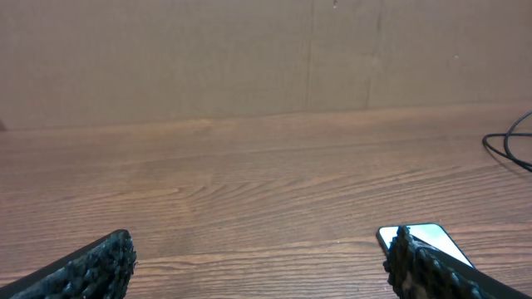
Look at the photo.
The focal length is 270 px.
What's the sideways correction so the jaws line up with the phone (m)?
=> Centering the tool tip on the phone calls for a sideways translation of 0.182 meters right.
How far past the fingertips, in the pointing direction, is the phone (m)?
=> In the gripper's forward direction, the gap from the tips to the phone measures 0.157 meters.
